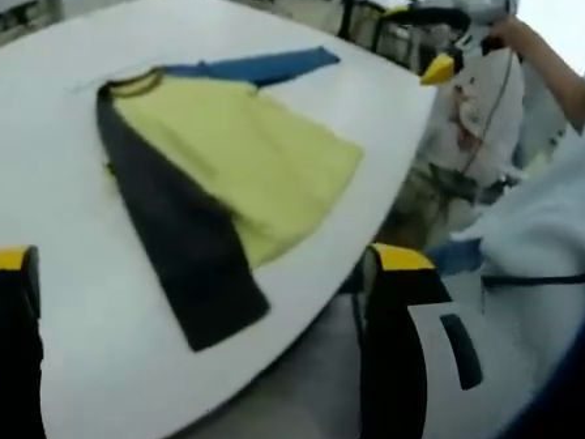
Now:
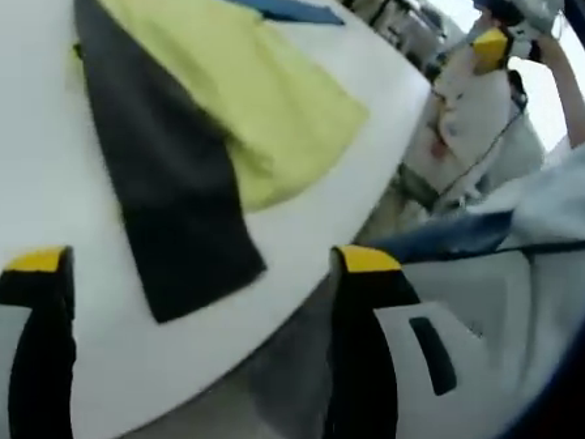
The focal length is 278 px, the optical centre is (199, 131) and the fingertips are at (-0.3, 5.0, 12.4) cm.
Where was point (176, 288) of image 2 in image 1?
[205, 326]
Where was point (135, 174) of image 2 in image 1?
[167, 261]
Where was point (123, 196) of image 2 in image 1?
[160, 274]
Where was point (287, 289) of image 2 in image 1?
[291, 320]
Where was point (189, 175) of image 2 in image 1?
[206, 252]
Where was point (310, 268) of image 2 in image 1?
[309, 303]
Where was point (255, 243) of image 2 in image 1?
[261, 290]
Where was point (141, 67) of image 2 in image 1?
[160, 171]
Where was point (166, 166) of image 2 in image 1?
[188, 248]
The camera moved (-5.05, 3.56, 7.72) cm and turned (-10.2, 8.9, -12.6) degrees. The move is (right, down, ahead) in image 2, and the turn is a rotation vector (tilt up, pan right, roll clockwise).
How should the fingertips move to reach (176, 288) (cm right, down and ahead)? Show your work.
In image 1: (205, 326)
Lens distortion: too large to triangulate
Estimated depth ≈ 15.9 cm
Right of the camera ≈ -1.5 cm
Down from the camera ≈ 10.1 cm
From the fingertips = (right, down, depth) - fingertips = (-1.5, 10.1, 15.9) - (-0.3, 5.0, 12.4) = (-1.2, 5.1, 3.5) cm
If I closed now, would that point be between the fingertips? no
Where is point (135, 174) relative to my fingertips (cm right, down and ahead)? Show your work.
In image 1: (167, 261)
Lens distortion: too large to triangulate
Estimated depth ≈ 18.8 cm
Right of the camera = (x - centre x) × depth / focal length = (135 - 199) × 18.8 / 278 = -4.3 cm
Down from the camera = (y - centre y) × depth / focal length = (174 - 131) × 18.8 / 278 = 2.9 cm
From the fingertips = (right, down, depth) - fingertips = (-4.3, 2.9, 18.8) - (-0.3, 5.0, 12.4) = (-4.0, -2.1, 6.4) cm
If I closed now, would that point be between the fingertips? no
